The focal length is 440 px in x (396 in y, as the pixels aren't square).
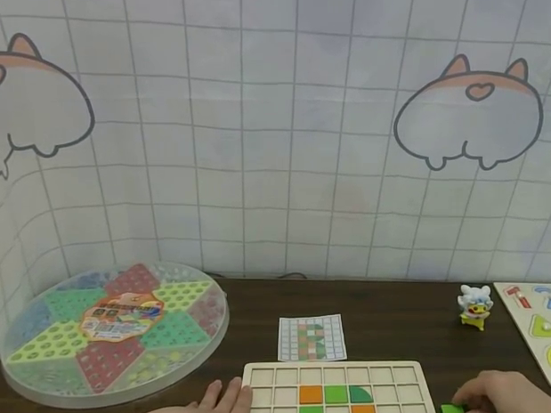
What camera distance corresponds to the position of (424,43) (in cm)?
54.9

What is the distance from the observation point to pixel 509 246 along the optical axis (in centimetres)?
69.4

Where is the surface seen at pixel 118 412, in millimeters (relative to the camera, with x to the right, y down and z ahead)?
(-177, 262, 537)

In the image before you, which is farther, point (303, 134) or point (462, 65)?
point (303, 134)

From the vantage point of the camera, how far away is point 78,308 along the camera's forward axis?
2.249 ft

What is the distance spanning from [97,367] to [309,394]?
0.266 metres

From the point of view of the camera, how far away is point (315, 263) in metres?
0.758

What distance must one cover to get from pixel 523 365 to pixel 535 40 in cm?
47.2

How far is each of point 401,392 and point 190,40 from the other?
0.550m

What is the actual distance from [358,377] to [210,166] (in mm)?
384

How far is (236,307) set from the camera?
2.257 ft

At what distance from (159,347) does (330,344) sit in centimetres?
22.3

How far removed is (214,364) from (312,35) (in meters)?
0.480

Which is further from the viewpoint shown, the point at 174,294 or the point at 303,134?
the point at 174,294

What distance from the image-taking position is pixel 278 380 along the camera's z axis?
54.8cm

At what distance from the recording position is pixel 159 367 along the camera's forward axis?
0.569 m

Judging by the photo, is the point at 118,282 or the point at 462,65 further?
the point at 118,282

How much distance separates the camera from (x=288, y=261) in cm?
76.0

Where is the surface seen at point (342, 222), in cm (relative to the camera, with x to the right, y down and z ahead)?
(10.8, 2.9, 70.6)

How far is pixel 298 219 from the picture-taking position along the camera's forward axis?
0.715m

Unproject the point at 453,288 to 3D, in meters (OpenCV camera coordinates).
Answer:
(0.305, 0.156, 0.727)
